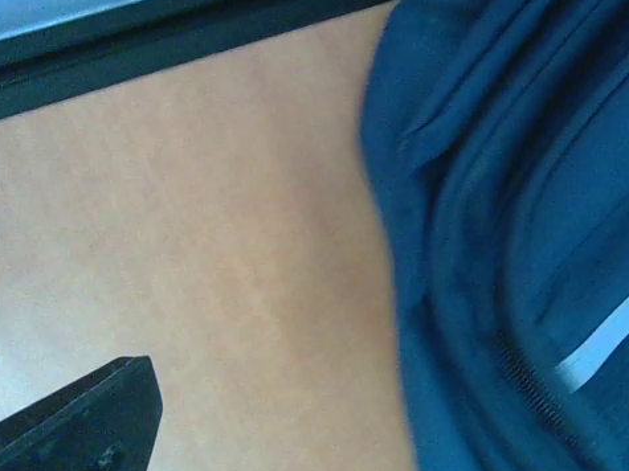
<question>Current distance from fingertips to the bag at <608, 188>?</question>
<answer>4 in.</answer>
